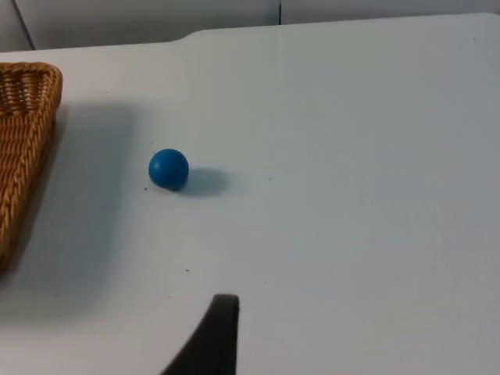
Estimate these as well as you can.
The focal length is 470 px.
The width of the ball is 3.9cm.
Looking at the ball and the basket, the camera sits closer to the ball.
